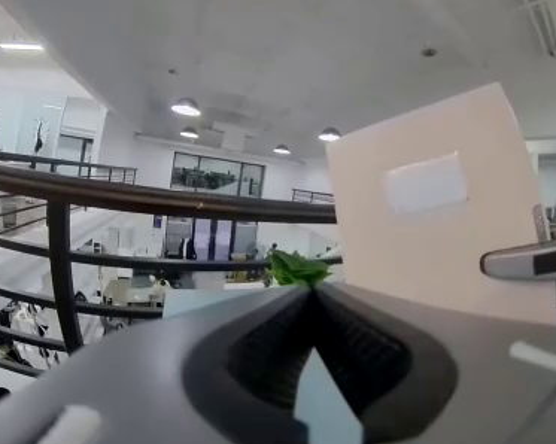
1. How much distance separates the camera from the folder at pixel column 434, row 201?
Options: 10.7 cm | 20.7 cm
20.7 cm
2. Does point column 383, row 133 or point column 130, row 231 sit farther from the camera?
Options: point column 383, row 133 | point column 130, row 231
point column 130, row 231
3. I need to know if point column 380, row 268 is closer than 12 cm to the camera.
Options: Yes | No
No
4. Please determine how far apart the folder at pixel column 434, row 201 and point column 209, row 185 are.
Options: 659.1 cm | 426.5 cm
659.1 cm
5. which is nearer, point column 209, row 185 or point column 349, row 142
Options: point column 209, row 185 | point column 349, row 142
point column 349, row 142
